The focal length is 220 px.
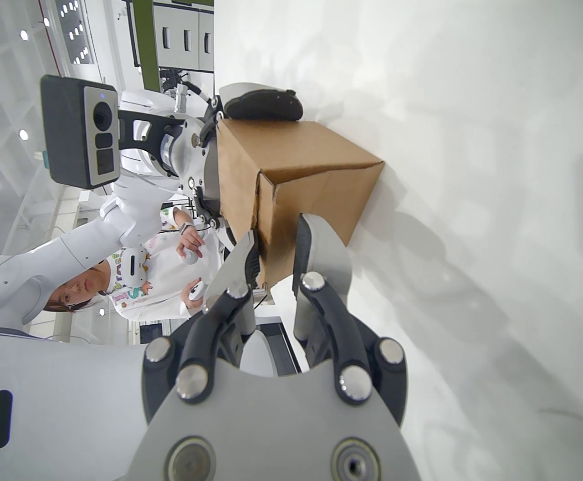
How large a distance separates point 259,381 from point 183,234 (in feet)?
2.680

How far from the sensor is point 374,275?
5.85 inches

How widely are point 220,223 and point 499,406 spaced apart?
0.212 metres

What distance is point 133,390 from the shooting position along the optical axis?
34.1cm

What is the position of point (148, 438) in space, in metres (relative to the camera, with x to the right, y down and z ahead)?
(-0.033, 0.051, 0.046)

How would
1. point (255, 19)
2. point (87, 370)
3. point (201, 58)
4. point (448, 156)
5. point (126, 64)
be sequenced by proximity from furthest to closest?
point (126, 64) > point (201, 58) > point (87, 370) > point (255, 19) > point (448, 156)

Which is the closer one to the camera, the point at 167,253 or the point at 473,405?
the point at 473,405

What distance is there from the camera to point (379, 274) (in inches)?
5.67

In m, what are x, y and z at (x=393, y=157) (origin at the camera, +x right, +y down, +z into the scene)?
(0.059, -0.039, 0.119)

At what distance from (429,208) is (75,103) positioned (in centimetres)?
20.0

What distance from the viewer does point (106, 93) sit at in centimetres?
13.3

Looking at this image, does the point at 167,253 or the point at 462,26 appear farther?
the point at 167,253

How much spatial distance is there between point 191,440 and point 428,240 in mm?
122

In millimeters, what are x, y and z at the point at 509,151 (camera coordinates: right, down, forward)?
(82, -27, 73)

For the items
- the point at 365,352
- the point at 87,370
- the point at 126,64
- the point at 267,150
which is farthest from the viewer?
the point at 126,64

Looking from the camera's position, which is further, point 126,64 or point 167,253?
point 126,64

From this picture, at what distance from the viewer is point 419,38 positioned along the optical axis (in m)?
0.094

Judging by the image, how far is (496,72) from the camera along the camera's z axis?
72 mm

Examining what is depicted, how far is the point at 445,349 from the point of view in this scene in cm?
10.8

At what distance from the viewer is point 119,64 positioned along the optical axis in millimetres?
4160

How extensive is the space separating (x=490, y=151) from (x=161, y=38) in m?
1.577

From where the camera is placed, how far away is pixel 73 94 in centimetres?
11.1

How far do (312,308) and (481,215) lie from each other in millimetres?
79
